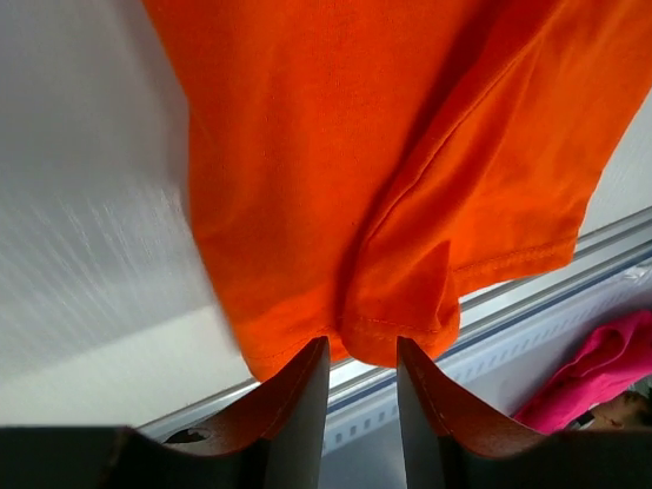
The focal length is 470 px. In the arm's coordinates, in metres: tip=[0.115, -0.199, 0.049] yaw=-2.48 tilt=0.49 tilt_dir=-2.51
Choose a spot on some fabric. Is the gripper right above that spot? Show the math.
Fabric: pixel (641, 344)
Going straight down, the gripper lands at: (315, 293)
Offset right in the picture ≈ 0.305 m
Offset up in the picture ≈ -0.235 m
Picture right, in the arm's axes = (cos(yaw), sin(yaw)) = (cos(-2.48), sin(-2.48)) = (-0.789, -0.614)
Picture up, in the arm's axes = (-sin(yaw), cos(yaw)) = (0.614, -0.789)
Move = offset right × picture right + offset up × picture up = 0.305 × (-0.789, -0.614) + (-0.235) × (0.614, -0.789) = (-0.385, -0.002) m
Goal = tip + move = (0.115, -0.199) + (-0.385, -0.002) = (-0.270, -0.201) m
Length of the move = √((-0.385)² + (-0.002)²) = 0.385 m
Lined up (within 0.02 m)? 0.385 ≥ 0.02, so no
